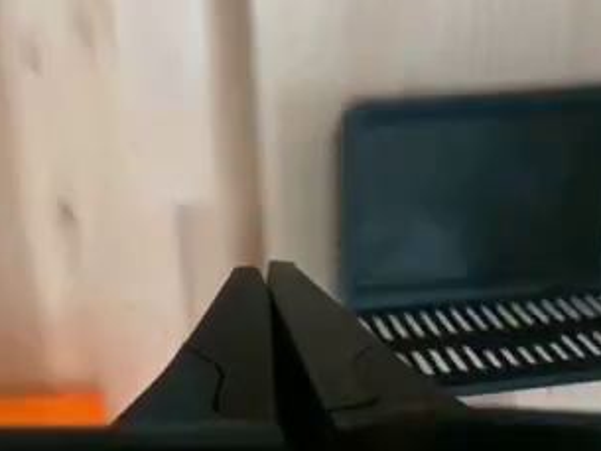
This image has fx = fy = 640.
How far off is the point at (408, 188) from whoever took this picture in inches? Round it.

12

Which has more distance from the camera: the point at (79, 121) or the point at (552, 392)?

point at (552, 392)

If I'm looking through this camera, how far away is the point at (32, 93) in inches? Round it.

11

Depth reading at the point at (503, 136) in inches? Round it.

12

